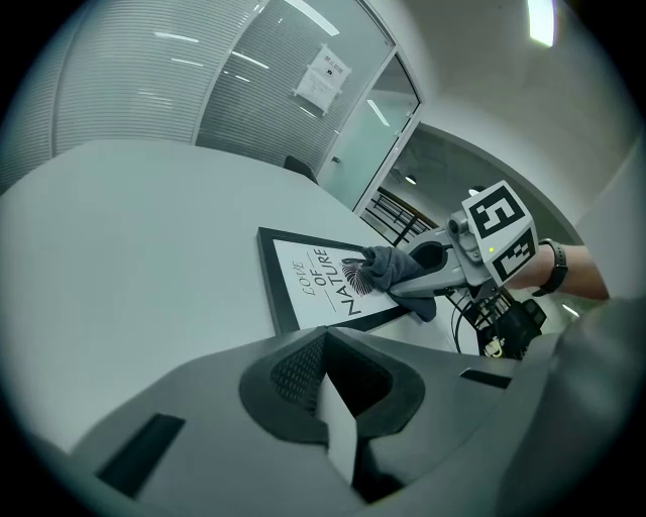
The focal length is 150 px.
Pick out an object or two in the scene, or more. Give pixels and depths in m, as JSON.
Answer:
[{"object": "cloth", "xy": [389, 266], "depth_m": 0.176}]

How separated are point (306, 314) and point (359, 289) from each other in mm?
92

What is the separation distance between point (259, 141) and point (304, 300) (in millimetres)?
1297

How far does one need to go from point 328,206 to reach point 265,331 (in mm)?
437

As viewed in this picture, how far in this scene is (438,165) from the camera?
11.845ft

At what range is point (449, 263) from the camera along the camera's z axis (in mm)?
159

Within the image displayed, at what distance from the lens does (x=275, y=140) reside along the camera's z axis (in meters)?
1.005

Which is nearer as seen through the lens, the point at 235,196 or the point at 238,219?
the point at 238,219

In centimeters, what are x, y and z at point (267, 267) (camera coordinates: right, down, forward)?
(-5.3, 1.1, 14.1)

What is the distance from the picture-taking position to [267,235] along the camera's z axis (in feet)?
0.596

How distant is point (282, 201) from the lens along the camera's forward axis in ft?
1.037

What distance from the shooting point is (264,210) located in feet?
0.806

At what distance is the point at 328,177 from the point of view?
99.38 inches

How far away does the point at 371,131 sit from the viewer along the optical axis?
1863mm

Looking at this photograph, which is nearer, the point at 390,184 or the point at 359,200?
the point at 359,200

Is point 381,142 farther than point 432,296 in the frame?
Yes

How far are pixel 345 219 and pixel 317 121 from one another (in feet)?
3.967

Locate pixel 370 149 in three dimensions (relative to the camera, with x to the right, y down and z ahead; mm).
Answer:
(710, -1591, 1969)
